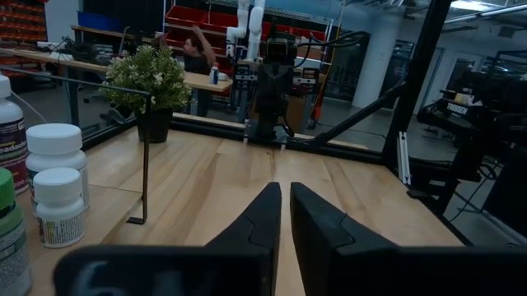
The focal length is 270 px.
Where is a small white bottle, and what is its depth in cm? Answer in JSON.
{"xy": [58, 182], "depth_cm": 22.8}
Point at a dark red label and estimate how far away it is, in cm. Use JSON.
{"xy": [13, 144], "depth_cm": 28.5}
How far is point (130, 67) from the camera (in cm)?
54.7
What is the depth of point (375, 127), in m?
4.985
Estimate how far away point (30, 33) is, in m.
4.112
